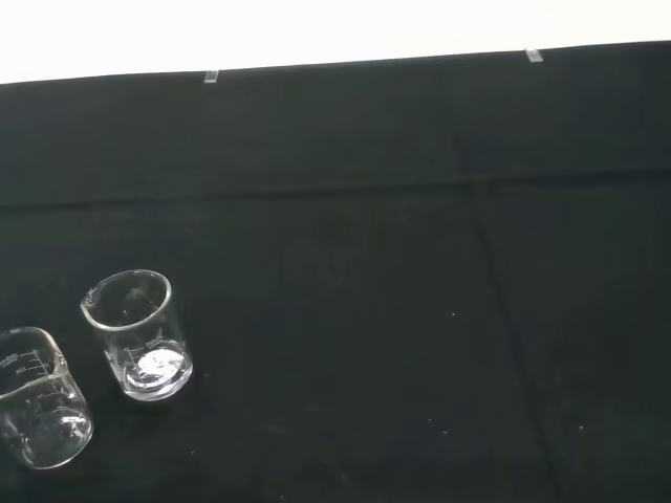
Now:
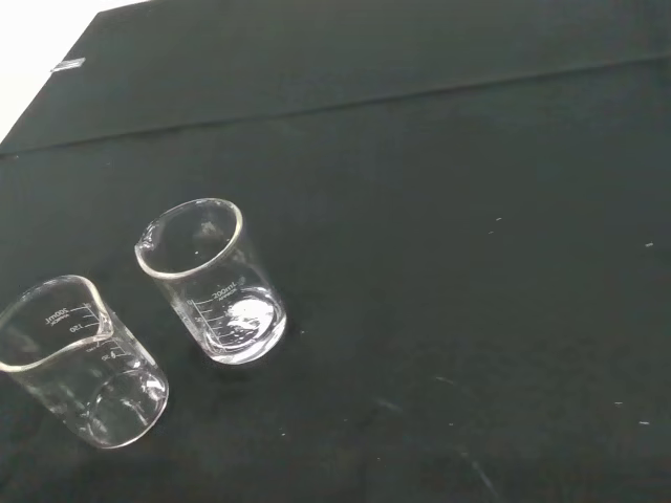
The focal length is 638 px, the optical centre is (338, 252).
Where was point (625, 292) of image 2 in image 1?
[437, 349]
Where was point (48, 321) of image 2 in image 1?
[1, 363]
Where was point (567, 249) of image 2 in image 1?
[401, 318]
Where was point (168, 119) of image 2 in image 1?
[78, 195]
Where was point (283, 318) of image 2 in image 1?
[191, 365]
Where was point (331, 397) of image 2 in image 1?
[230, 425]
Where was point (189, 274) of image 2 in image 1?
[128, 327]
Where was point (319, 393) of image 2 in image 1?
[220, 422]
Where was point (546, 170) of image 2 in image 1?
[389, 260]
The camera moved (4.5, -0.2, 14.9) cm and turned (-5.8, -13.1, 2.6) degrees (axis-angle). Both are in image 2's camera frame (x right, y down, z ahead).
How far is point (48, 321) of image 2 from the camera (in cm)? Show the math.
In image 1: (1, 363)
Lens distortion: small
With the camera's turn undone = (1, 363) rotated by (5.8, 13.1, -2.6) degrees = (176, 301)
Parallax in x = 176 - 48 = 128 px
Pixels from centre = 176 - 338 = -162 px
Depth = (focal length * move right - pixels from centre * move ahead) / parallax = (638 * 4.5 - (-162) * 14.9) / 128 = (2871 - (-2413.8)) / 128 = 5284.8 / 128 = 41.3 cm
